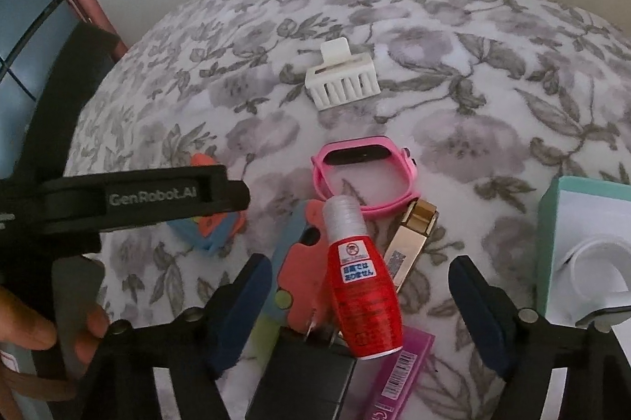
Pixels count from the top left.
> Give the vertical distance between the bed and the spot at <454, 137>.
The spot at <454, 137> is 0.000 m above the bed.
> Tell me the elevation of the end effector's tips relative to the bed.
The tool tip's height over the bed is 0.026 m.
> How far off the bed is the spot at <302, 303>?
Relative to the bed, the height of the spot at <302, 303> is 0.019 m.
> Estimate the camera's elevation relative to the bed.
The lens's height over the bed is 0.155 m.
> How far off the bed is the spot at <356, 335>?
The spot at <356, 335> is 0.039 m above the bed.
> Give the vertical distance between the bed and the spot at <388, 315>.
Relative to the bed, the height of the spot at <388, 315> is 0.036 m.
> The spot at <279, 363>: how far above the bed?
Relative to the bed, the height of the spot at <279, 363> is 0.038 m.
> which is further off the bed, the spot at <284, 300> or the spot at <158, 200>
The one that's higher is the spot at <158, 200>.
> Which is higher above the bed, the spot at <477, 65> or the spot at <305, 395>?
Of the spot at <477, 65> and the spot at <305, 395>, the spot at <305, 395> is higher.
